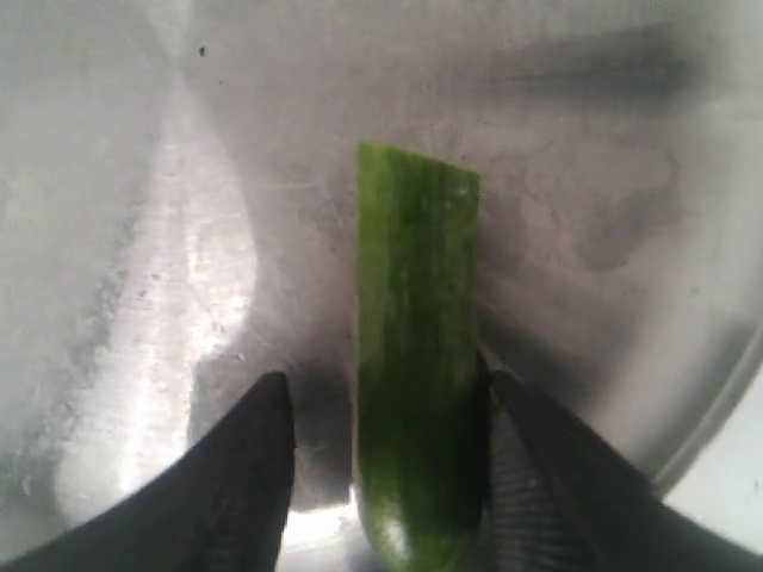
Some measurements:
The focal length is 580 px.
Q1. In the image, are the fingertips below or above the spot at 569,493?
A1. above

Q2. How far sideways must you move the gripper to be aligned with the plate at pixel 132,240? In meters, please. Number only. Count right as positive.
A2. -0.054

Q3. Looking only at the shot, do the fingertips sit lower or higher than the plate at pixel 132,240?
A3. lower

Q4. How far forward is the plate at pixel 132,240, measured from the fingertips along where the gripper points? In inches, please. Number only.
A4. 0.7

